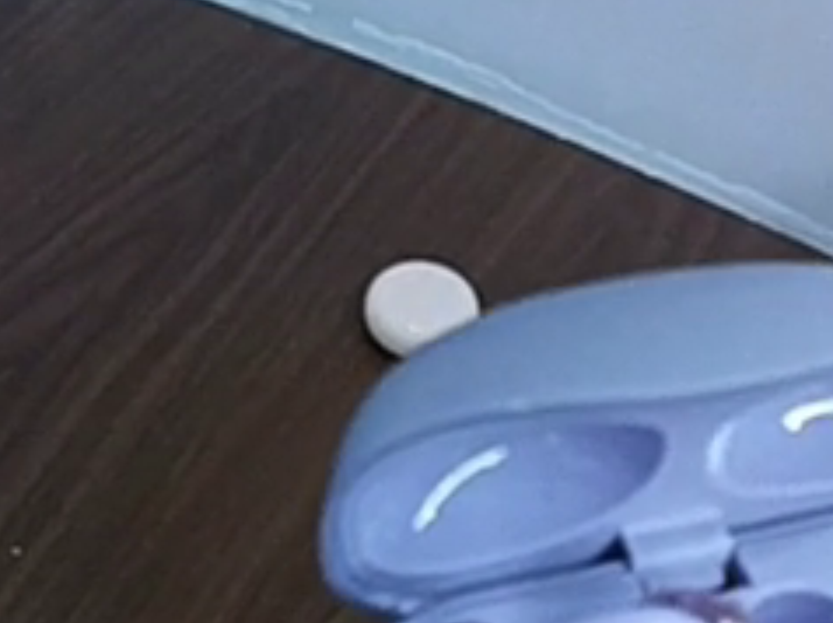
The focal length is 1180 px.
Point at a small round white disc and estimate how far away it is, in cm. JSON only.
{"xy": [421, 299], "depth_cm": 50.9}
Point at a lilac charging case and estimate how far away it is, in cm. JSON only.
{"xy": [708, 428], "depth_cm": 9.3}
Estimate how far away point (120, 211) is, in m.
0.544
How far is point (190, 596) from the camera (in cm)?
42.1
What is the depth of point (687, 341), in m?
0.093
